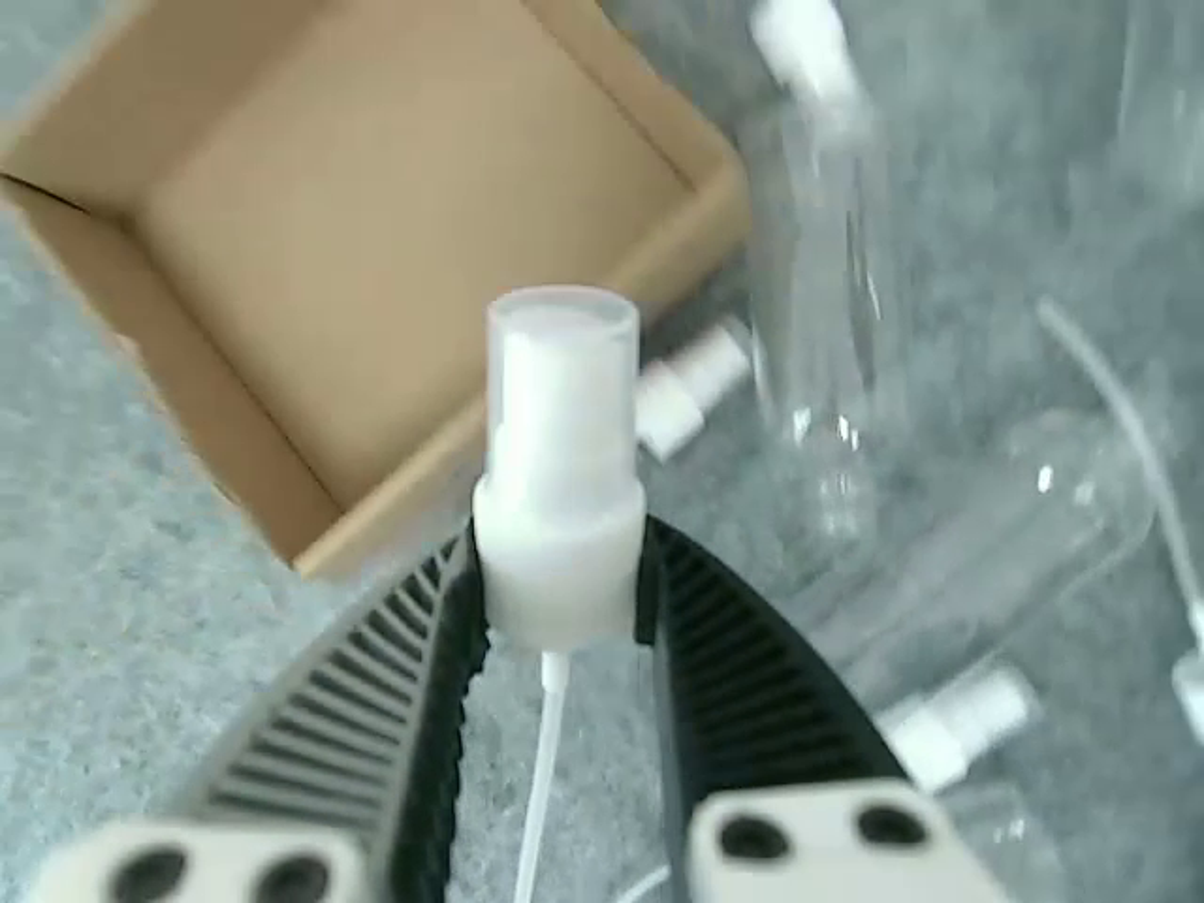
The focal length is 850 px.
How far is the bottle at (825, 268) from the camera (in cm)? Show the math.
Actual span ≈ 4.1 cm
Edge pixels: (753, 274), (894, 264)
Span in pixels = sqrt((894 - 753)^2 + (274 - 264)^2) = 141 px
Distance from the camera = focal length * actual span / span in pixels = 850 * 4.1 / 141 = 24.7 cm
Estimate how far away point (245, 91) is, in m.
0.287
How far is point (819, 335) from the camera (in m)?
0.252
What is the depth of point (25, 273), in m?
0.307
